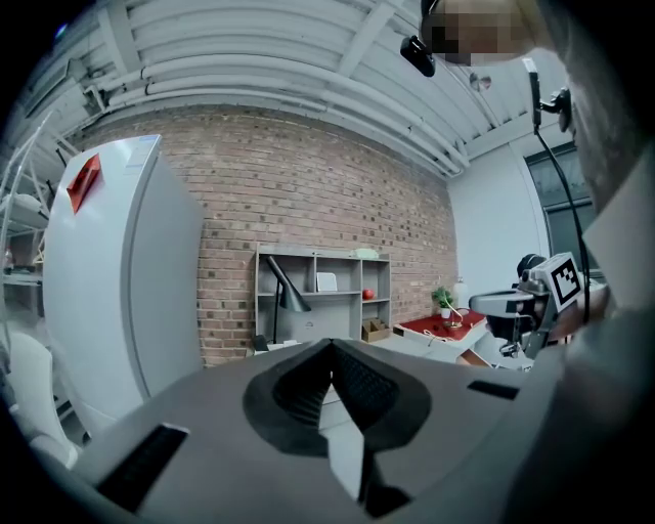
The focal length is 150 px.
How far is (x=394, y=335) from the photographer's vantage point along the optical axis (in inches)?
40.30

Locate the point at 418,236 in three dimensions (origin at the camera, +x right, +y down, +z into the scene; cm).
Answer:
(92.6, -26.4, 143.1)

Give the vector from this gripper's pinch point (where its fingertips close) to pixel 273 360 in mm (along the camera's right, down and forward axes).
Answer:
(-38, 1, -34)

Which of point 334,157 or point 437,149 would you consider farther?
point 437,149

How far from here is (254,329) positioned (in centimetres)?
84.0

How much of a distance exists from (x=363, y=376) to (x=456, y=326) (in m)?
1.413

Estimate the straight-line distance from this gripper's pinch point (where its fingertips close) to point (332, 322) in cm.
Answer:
97.3

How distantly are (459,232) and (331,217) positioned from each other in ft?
6.385

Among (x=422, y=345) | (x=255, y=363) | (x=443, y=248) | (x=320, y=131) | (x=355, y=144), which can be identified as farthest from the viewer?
(x=443, y=248)

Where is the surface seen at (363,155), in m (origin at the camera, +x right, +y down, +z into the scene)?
(0.346, -1.018, 1.264)

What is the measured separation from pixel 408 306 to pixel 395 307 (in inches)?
7.14

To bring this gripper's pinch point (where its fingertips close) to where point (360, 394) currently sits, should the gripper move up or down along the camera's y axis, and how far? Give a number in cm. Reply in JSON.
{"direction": "down", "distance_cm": 2.2}

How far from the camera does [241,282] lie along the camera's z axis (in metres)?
0.837

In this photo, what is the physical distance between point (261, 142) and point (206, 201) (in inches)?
23.25

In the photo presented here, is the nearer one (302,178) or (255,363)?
(255,363)

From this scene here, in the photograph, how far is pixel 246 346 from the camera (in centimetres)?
81.1

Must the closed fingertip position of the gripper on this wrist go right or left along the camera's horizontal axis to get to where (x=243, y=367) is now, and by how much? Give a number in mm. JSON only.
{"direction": "left", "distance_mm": 50}

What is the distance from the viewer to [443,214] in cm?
169.7

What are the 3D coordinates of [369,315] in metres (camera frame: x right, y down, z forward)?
(0.329, 0.406, 1.127)

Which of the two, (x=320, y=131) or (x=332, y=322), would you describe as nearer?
(x=332, y=322)

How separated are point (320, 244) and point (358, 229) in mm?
336

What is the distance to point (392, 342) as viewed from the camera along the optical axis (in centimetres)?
91.7

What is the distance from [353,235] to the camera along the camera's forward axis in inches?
44.86

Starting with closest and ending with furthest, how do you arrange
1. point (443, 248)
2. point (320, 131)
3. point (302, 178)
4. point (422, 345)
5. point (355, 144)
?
point (422, 345), point (302, 178), point (320, 131), point (355, 144), point (443, 248)

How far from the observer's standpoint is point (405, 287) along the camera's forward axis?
4.296 feet

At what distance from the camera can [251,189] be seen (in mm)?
889

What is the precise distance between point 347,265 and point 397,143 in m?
1.595
